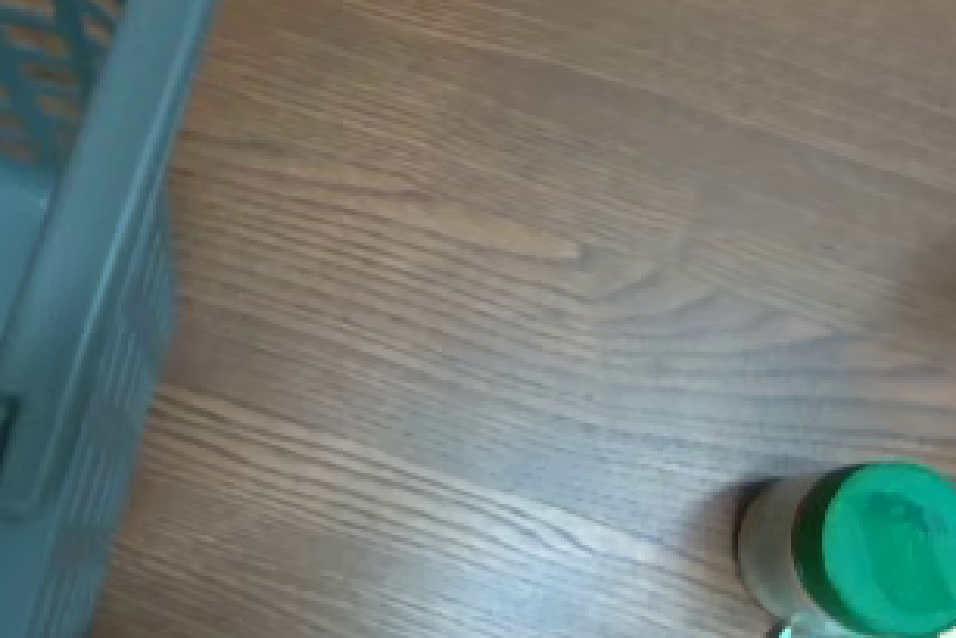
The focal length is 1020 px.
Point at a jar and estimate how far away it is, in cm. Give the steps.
Location: (861, 546)
Opposite edges: (861, 465), (861, 633)
Size in the image = 633 - 465 = 168 px
Real size ~ 6.1 cm
Depth = focal length * real size / size in the image = 1020 * 6.1 / 168 = 37.0 cm
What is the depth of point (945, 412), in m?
0.481
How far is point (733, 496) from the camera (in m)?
0.460
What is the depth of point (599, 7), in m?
0.517
